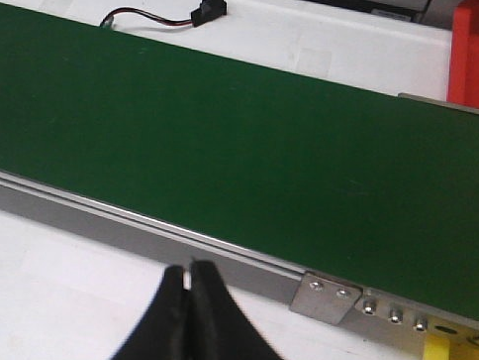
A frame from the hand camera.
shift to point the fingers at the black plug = 2.1 cm right, 5.0 cm up
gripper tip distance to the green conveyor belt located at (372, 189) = 23.0 cm
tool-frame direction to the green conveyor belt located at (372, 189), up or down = down
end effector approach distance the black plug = 43.0 cm
